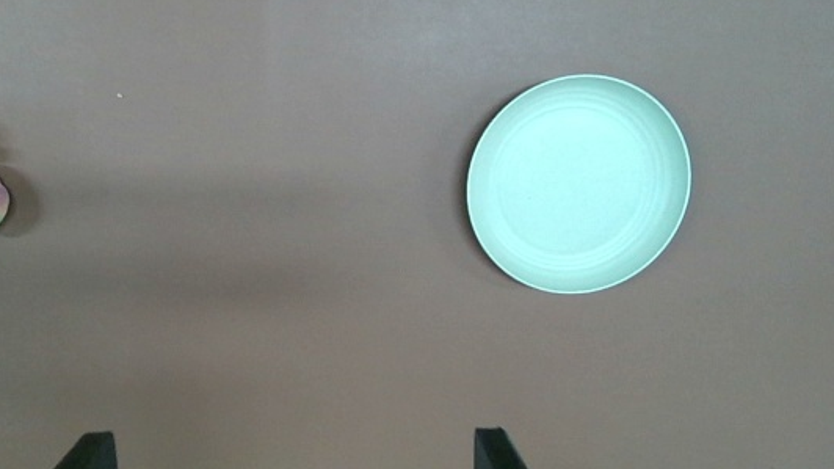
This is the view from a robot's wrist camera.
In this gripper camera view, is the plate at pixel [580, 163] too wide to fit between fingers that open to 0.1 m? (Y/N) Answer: Y
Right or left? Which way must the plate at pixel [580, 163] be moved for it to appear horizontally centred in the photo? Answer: left
